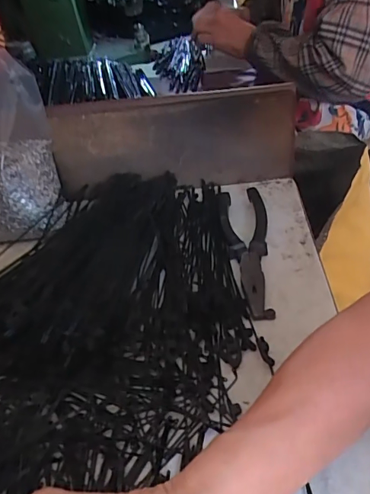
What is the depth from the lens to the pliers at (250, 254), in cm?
47.5
